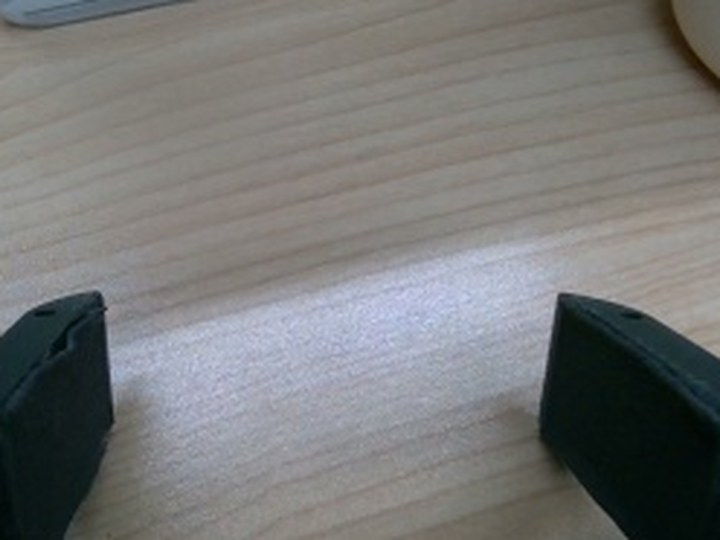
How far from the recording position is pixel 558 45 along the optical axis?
16.1 cm

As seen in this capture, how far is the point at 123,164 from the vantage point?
12.6 cm

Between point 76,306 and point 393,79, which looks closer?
point 76,306

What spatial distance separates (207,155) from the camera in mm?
130

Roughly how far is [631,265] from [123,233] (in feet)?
0.320

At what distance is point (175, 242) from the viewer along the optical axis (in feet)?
0.387

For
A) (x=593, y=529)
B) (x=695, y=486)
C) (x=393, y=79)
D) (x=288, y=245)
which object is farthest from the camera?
(x=393, y=79)

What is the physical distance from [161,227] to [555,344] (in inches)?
2.90

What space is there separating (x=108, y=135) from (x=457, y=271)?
78 millimetres

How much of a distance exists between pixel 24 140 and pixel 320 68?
2.68 inches

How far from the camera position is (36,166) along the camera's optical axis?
12.3 centimetres

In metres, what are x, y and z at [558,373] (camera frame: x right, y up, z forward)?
(0.027, -0.014, 0.091)

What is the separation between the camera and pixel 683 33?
16.1cm

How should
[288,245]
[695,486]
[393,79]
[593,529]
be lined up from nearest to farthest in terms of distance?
[695,486] < [593,529] < [288,245] < [393,79]

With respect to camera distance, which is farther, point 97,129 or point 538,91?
point 538,91

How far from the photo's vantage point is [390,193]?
13.1cm

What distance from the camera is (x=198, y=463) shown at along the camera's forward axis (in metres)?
0.097

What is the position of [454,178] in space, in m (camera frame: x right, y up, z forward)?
(0.019, 0.019, 0.135)

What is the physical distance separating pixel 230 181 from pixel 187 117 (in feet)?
0.067

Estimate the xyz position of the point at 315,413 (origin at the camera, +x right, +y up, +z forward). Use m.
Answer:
(-0.008, -0.024, 0.104)

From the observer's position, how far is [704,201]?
140 mm

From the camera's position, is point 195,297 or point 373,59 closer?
point 195,297
